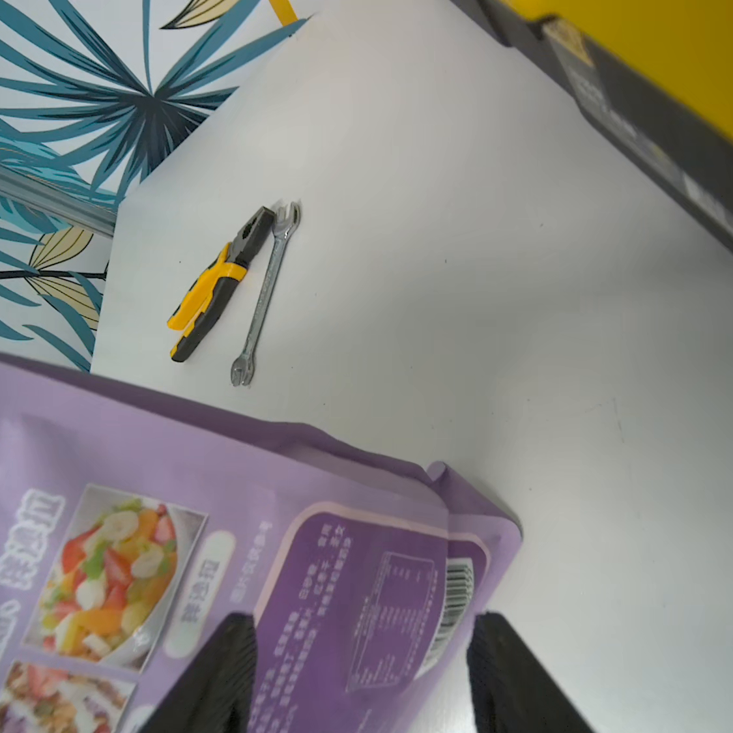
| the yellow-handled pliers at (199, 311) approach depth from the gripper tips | 34.1 cm |
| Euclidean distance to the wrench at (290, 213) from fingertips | 33.0 cm |
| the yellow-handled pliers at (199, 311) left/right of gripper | left |
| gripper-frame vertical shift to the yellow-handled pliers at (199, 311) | down: 4.1 cm |
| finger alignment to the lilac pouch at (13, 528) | left: 7.1 cm, up: 2.4 cm |
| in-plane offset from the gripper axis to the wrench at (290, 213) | left: 6.1 cm, up: 4.4 cm |
